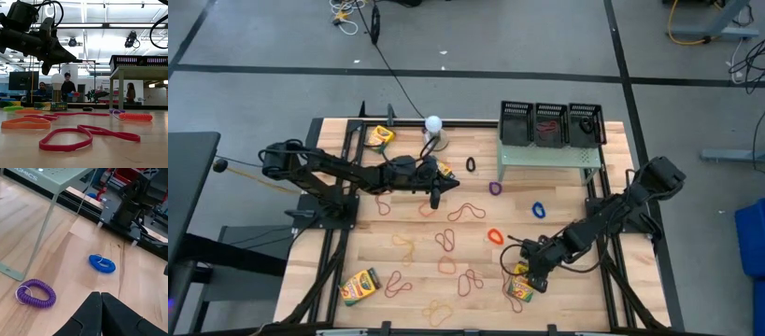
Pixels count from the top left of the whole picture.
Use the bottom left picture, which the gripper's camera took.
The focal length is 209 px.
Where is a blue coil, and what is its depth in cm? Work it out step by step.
Position in the image: (102, 264)
Edge pixels: (88, 258), (114, 270)
Apparent size = √((114 − 88)² + (270 − 258)²) = 29 px
Actual size ≈ 5.8 cm
Depth = focal length × actual size ÷ apparent size = 209 × 5.8 ÷ 29 = 41.8 cm
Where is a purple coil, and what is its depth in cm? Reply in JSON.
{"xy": [37, 293], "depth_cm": 29.9}
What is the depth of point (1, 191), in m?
0.480
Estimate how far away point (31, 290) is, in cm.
29.8
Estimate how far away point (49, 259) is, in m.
0.370
